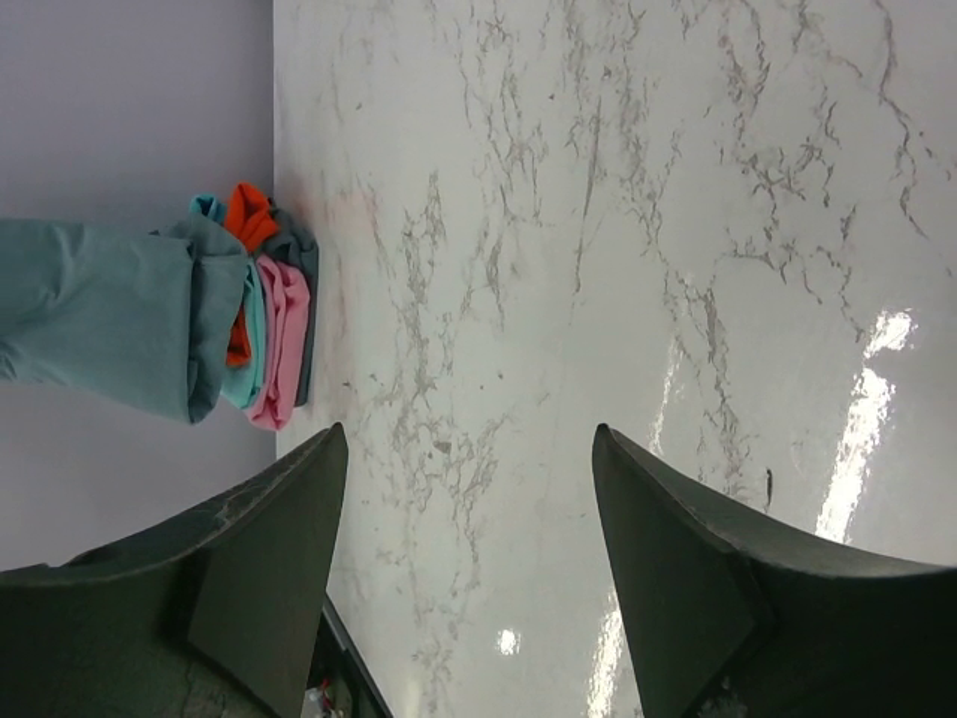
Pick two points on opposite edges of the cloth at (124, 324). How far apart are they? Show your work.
Physical size: about 16.1 cm
Opposite edges: (124, 232), (124, 403)
Size in the image = 403 - 232 = 171 px
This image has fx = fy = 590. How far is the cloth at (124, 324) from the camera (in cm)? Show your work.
Distance from the camera = focal length * physical size / size in the image = 590 * 16.1 / 171 = 55.5 cm
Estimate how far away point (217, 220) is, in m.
0.606
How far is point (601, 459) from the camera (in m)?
0.143
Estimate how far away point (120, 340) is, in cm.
54.1
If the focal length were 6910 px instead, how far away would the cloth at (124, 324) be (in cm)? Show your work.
Distance from the camera = focal length * physical size / size in the image = 6910 * 16.1 / 171 = 650.6 cm
